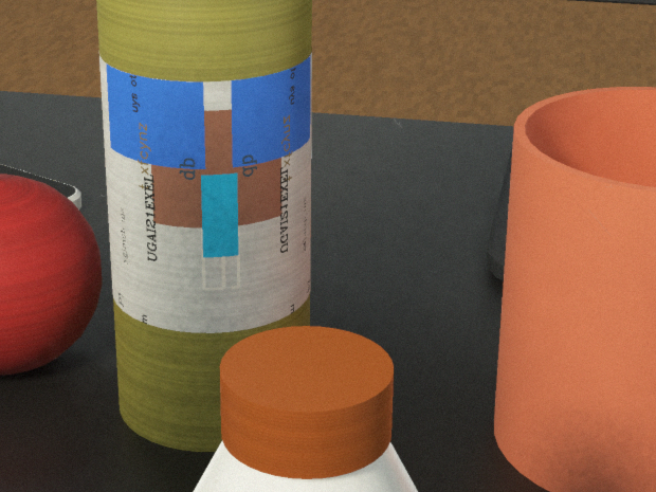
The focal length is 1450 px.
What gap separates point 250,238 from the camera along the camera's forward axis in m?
0.403

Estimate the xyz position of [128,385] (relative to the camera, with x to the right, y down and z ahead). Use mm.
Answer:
(-60, 42, 434)

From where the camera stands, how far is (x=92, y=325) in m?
0.501

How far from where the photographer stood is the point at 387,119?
698 millimetres

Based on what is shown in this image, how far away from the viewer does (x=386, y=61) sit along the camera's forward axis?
2968 millimetres

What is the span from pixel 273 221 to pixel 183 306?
0.035 metres

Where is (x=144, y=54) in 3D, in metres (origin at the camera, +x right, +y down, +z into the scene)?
(-0.049, -0.051, 0.381)

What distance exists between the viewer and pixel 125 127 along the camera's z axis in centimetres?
39.5

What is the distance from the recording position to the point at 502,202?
579 millimetres

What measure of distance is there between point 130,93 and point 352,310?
15.3 cm

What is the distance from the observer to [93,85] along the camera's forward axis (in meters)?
2.814

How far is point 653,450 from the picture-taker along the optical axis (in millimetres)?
393

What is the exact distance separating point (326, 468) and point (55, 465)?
0.654ft

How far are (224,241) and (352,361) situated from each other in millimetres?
155

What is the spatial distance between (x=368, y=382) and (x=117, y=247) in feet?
0.611

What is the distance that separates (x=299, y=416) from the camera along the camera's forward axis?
236 mm

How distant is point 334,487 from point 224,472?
0.067ft

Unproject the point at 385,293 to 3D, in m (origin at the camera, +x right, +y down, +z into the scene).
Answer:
(0.021, 0.017, 0.526)
